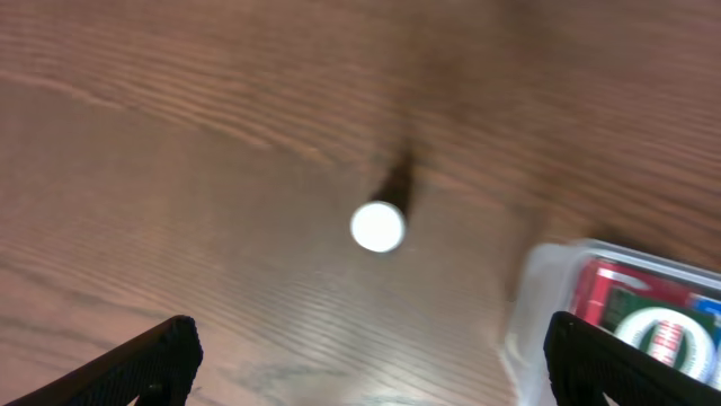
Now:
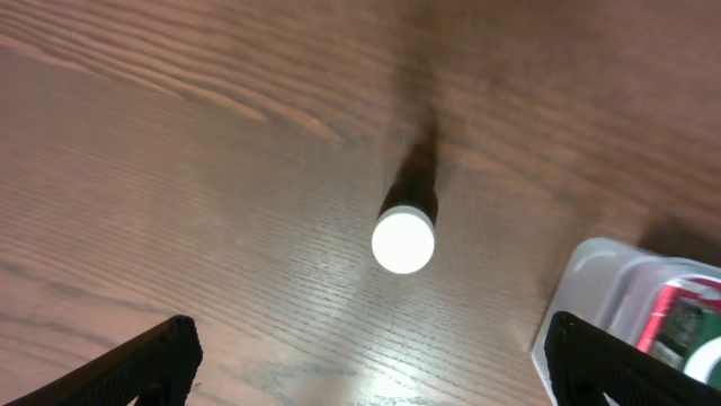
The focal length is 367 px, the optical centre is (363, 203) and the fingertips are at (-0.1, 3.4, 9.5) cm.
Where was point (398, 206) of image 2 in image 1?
[374, 202]
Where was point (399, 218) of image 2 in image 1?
[374, 209]
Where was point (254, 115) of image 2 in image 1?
[261, 145]
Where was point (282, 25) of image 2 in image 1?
[289, 74]
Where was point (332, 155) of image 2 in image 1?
[325, 176]
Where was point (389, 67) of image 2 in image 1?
[373, 107]
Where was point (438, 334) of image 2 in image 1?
[417, 334]
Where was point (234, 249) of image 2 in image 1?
[239, 260]
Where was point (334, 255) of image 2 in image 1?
[325, 263]
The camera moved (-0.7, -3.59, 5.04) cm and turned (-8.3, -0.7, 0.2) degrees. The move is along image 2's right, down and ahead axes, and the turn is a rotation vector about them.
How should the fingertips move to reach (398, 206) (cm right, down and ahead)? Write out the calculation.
In image 1: (374, 202)
Lens distortion: small
Without the rotation = (374, 202) rotated by (8.3, 0.7, -0.2) degrees = (379, 148)
Disparity in y = 148 - 206 = -58 px
Pixels from centre = 148 - 203 = -55 px
Depth = (focal length * move down - pixels from centre * move ahead) / disparity = (367 * (-3.59) - (-55) * 5.04) / (-58) = (-1317.53 - (-277.2)) / (-58) = -1040.33 / (-58) = 17.9 cm
Right of the camera = (x - centre x) * depth / focal length = (398 - 363) * 17.9 / 367 = 1.7 cm
Down from the camera = (y - centre y) * depth / focal length = (206 - 203) * 17.9 / 367 = 0.1 cm
Offset = (right, down, depth) - fingertips = (1.7, 0.1, 17.9) - (-0.1, 3.4, 9.5) = (1.8, -3.3, 8.4) cm
Would closing now pinch that exact spot? no
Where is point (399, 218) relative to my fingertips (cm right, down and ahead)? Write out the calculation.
In image 1: (374, 209)
Lens distortion: small
Without the rotation = (374, 209) rotated by (8.3, 0.7, -0.2) degrees = (379, 156)
Disparity in y = 156 - 218 = -62 px
Pixels from centre = 156 - 203 = -47 px
Depth = (focal length * move down - pixels from centre * move ahead) / disparity = (367 * (-3.59) - (-47) * 5.04) / (-62) = (-1317.53 - (-236.88)) / (-62) = -1080.65 / (-62) = 17.4 cm
Right of the camera = (x - centre x) * depth / focal length = (399 - 363) * 17.4 / 367 = 1.7 cm
Down from the camera = (y - centre y) * depth / focal length = (218 - 203) * 17.4 / 367 = 0.7 cm
Offset = (right, down, depth) - fingertips = (1.7, 0.7, 17.4) - (-0.1, 3.4, 9.5) = (1.8, -2.7, 7.9) cm
Would closing now pinch that exact spot? no
